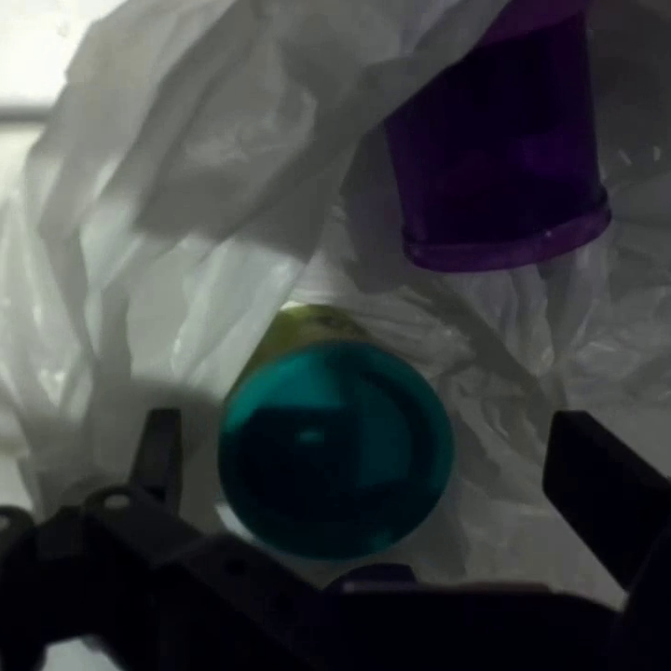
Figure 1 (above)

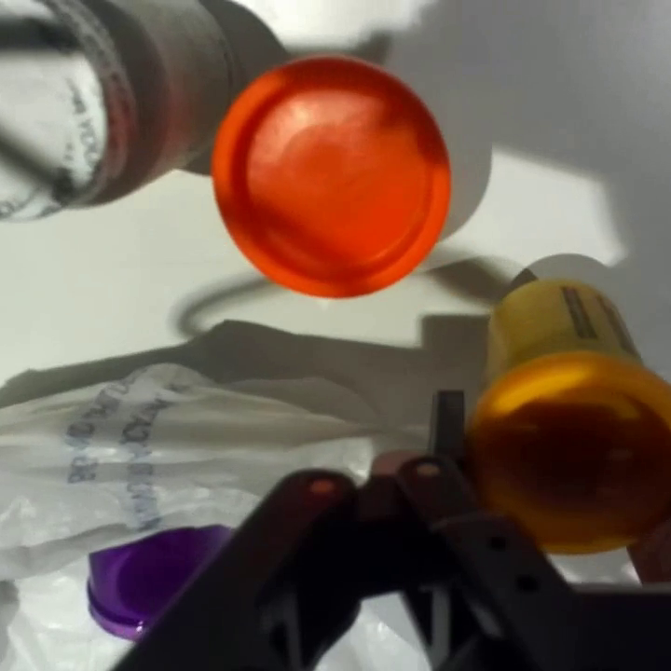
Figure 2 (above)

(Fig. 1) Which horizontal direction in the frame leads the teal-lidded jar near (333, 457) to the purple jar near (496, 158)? right
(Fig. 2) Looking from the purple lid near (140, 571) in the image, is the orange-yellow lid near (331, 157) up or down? up
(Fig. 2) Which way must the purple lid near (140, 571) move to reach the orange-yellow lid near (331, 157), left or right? right
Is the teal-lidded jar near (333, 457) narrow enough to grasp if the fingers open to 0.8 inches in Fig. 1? no
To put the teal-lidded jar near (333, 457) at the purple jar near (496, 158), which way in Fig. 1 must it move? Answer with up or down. up
